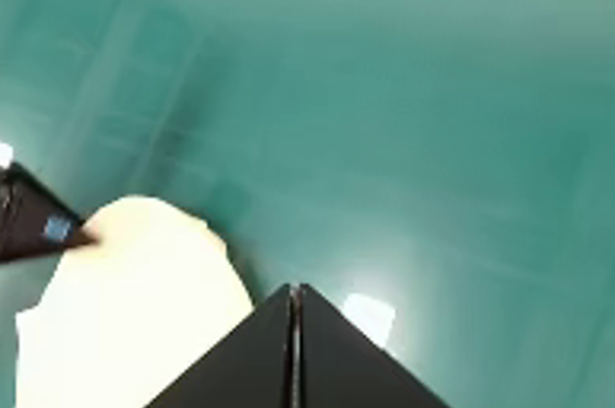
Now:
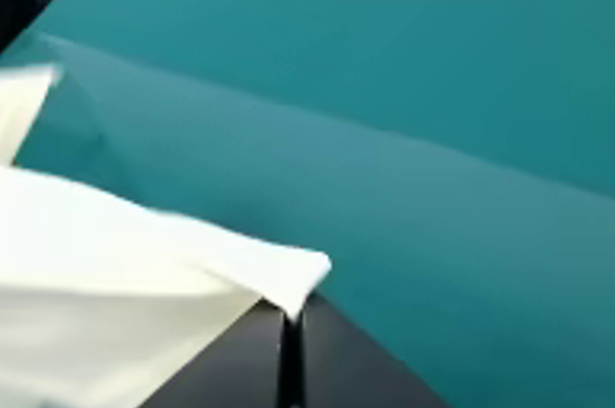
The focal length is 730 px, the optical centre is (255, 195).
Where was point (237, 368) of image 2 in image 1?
on the gripper
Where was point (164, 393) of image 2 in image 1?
on the gripper
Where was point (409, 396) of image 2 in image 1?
on the gripper
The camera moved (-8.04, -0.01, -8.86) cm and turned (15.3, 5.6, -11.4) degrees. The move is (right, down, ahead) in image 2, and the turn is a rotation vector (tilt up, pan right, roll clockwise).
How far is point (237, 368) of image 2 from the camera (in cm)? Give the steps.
In image 1: it moves with the camera, so can't triangulate
Depth by eye ≈ 12.2 cm
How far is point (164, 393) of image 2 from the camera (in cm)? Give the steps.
In image 1: it moves with the camera, so can't triangulate
Depth by eye ≈ 11.3 cm
